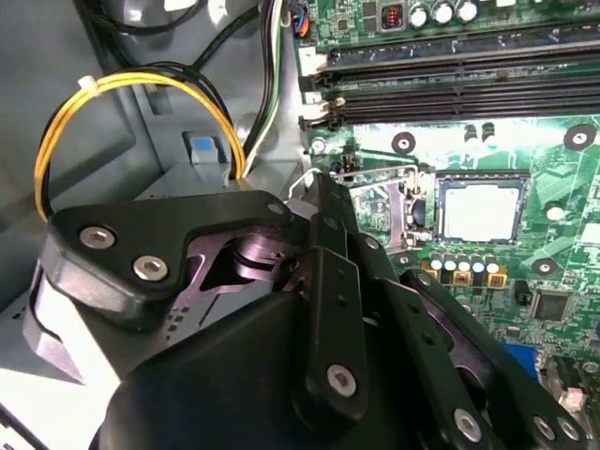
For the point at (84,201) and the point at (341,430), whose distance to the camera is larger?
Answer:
the point at (84,201)
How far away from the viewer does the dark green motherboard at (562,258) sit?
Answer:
about 7.8 inches
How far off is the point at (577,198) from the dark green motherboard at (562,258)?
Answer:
about 1.5 inches
